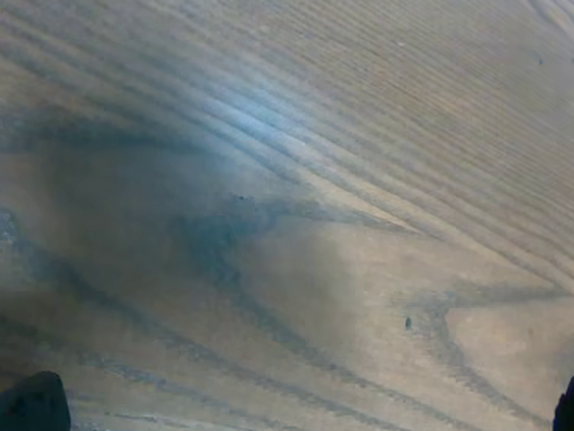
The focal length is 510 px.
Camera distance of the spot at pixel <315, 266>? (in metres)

0.209 metres.

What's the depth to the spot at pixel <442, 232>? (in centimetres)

24.6 centimetres.

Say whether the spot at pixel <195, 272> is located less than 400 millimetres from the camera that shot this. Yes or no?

Yes.

